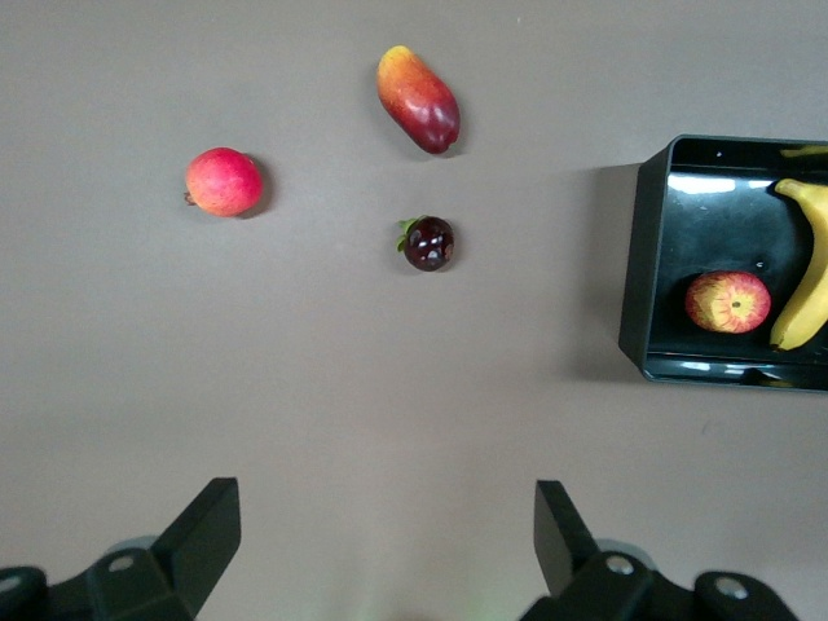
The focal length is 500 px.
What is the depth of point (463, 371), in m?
0.620
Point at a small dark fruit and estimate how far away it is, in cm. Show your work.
Location: (427, 239)
Edge pixels: (397, 243), (453, 243)
Size in the image = 453 - 397 = 56 px
Physical size ≈ 6.3 cm
Depth = focal length · physical size / size in the image = 500 · 6.3 / 56 = 56.2 cm
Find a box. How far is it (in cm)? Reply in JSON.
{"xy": [708, 214], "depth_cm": 57.2}
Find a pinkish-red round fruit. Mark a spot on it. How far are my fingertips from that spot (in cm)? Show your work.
Where the fingertips would meet: at (386, 505), depth ≈ 16.4 cm
Pinkish-red round fruit: at (223, 177), depth ≈ 53.6 cm
Ahead = object depth - fingertip depth = 53.6 - 16.4 = 37.2 cm
Right of the fingertips ≈ -19.9 cm
Down from the fingertips ≈ -21.1 cm
Total distance = √(ahead² + right² + down²) = √(37.2² + (-19.9)² + (-21.1)²) = 47.2 cm
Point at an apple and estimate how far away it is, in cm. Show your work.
Location: (726, 300)
Edge pixels: (727, 271), (727, 333)
Size in the image = 333 - 271 = 62 px
Physical size ≈ 6.6 cm
Depth = focal length · physical size / size in the image = 500 · 6.6 / 62 = 53.2 cm
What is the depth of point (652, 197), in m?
0.513
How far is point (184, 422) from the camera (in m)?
0.655
